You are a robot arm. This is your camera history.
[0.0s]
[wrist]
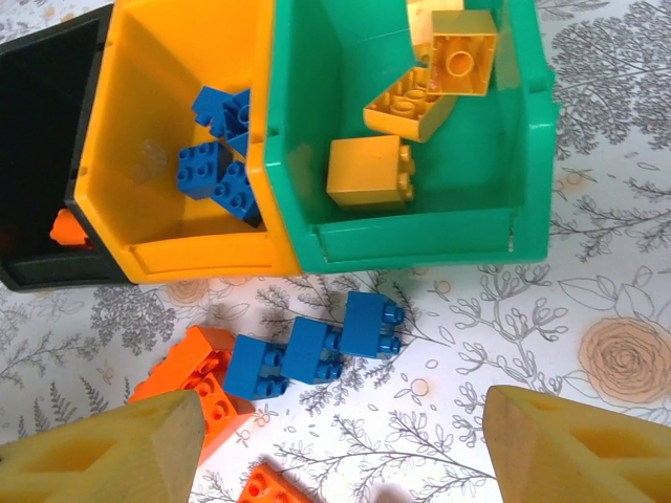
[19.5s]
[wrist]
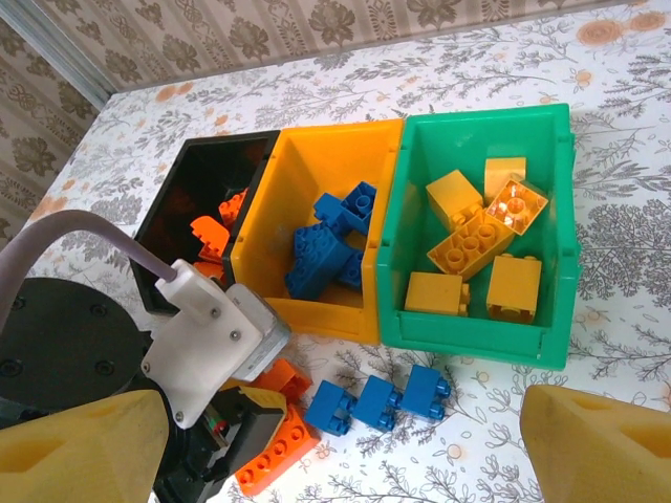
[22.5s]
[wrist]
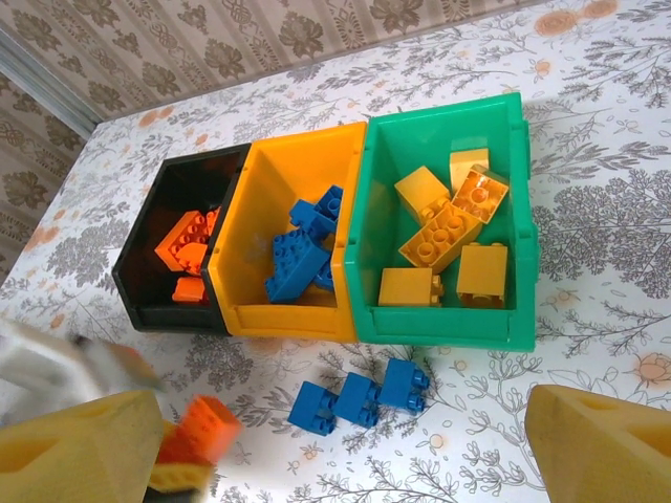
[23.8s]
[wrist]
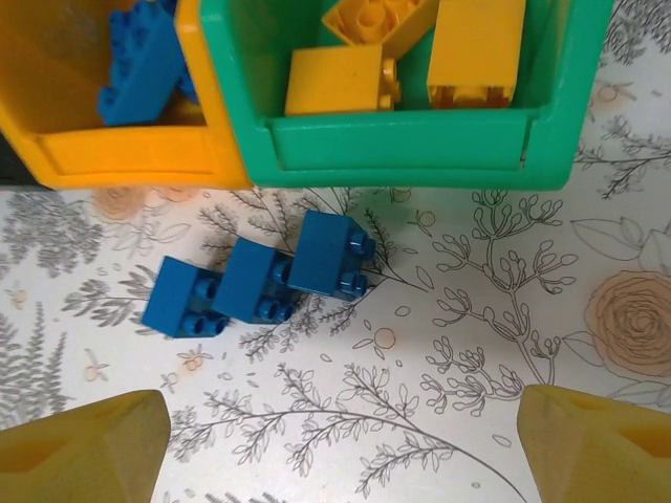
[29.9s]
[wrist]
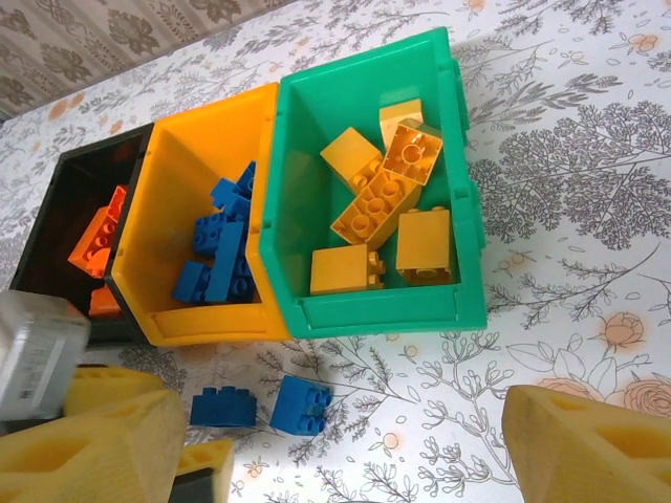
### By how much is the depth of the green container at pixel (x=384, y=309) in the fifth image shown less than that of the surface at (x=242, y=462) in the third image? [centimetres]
9.0 cm

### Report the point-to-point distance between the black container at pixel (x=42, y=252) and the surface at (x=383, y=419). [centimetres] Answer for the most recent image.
31.7 cm

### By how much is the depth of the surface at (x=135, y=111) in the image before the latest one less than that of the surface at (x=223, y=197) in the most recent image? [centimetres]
13.8 cm

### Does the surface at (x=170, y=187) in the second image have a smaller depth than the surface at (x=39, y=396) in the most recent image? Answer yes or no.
No

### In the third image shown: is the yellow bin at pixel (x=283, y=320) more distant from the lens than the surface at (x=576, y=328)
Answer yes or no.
Yes

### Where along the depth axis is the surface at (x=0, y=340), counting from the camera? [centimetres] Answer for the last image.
15.0 cm

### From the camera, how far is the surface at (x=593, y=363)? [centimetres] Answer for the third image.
26.5 cm

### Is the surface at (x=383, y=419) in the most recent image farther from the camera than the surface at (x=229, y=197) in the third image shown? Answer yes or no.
No

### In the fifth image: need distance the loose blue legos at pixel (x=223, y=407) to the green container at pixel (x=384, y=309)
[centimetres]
12.6 cm

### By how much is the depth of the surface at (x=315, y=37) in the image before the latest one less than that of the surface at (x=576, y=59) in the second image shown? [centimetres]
21.1 cm

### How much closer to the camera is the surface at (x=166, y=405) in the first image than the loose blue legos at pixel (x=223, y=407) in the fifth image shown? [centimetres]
18.6 cm

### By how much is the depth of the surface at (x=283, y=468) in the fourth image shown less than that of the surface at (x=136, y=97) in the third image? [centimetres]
57.5 cm

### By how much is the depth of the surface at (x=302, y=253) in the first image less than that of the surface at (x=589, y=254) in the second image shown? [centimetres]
9.8 cm

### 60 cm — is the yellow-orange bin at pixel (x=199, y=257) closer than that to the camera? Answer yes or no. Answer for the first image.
Yes

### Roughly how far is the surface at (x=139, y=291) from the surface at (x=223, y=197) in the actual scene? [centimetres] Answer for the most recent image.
9.9 cm

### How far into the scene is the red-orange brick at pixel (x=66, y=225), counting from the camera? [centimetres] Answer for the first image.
29.6 cm

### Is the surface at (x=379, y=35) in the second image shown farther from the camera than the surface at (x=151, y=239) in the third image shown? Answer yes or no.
Yes

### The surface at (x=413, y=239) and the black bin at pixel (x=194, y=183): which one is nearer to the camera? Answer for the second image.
The surface at (x=413, y=239)

